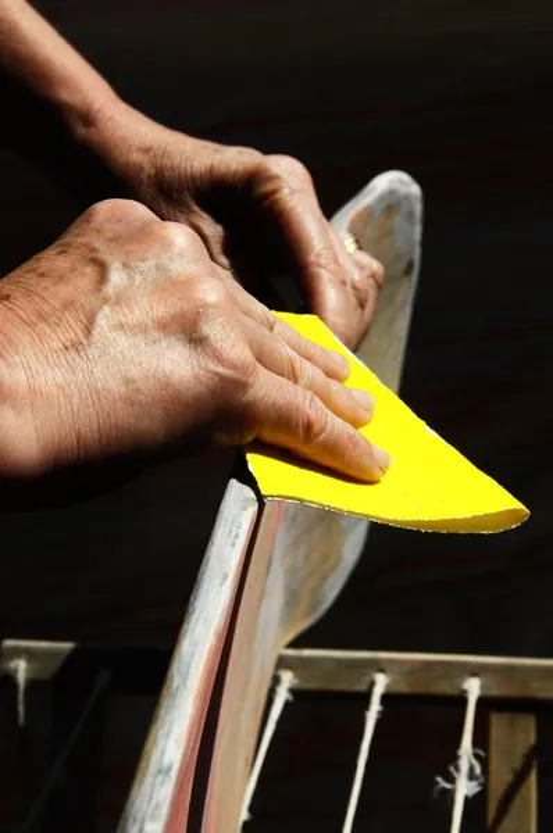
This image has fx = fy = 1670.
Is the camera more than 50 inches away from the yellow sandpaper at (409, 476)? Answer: no
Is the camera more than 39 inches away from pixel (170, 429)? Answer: no
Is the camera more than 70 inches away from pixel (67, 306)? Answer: no
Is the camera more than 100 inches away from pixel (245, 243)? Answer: no
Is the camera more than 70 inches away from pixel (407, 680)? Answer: no
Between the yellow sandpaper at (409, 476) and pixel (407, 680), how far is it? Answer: roughly 21.9 centimeters
